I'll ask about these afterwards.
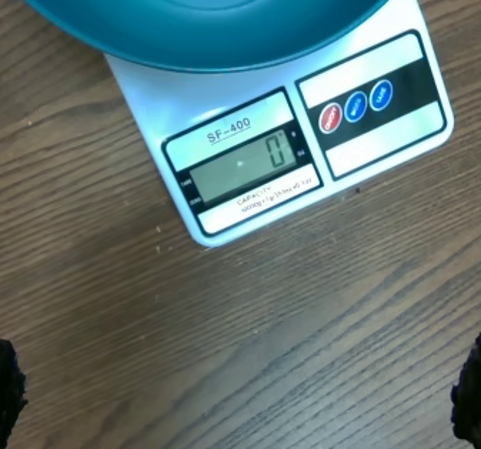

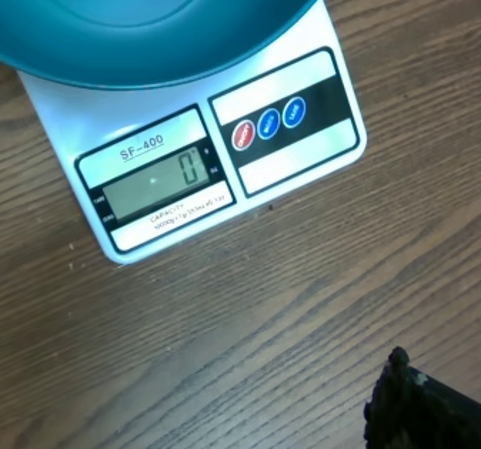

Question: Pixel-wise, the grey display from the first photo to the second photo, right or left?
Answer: left

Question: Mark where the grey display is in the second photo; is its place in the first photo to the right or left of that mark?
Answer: right

